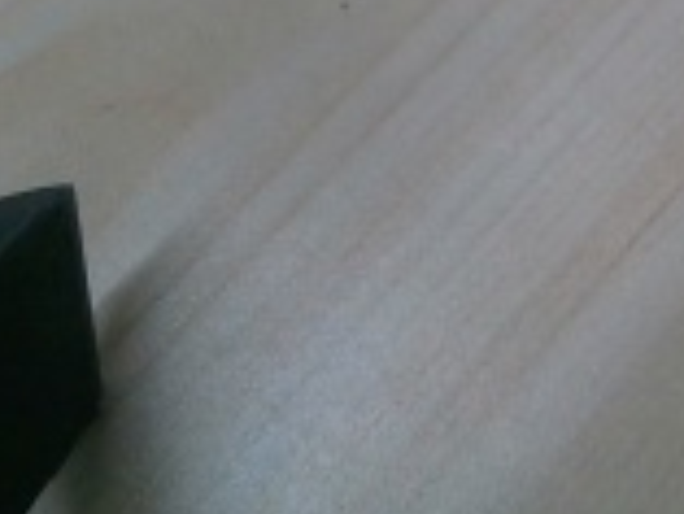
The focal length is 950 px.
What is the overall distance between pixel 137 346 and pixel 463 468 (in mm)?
50

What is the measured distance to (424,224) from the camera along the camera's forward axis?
14.4 cm

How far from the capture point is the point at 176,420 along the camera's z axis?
0.452 ft

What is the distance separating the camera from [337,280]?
142 mm

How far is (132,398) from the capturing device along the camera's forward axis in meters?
0.14

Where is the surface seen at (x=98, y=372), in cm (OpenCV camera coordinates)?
(-3.2, 1.5, 13.4)

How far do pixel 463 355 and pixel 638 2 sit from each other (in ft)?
0.23

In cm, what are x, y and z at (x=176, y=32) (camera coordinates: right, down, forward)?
(-2.8, -3.9, 16.4)

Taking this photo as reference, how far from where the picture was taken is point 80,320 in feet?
0.37

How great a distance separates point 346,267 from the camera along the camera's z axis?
0.468 ft

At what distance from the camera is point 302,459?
133 mm

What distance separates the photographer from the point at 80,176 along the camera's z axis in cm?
15.5

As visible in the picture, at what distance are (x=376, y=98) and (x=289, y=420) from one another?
53 millimetres

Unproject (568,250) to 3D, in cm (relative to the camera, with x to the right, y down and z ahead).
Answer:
(3.4, -0.1, 13.9)

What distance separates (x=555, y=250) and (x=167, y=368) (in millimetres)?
59

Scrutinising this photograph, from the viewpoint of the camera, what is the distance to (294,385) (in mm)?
137

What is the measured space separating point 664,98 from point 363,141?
0.05 m
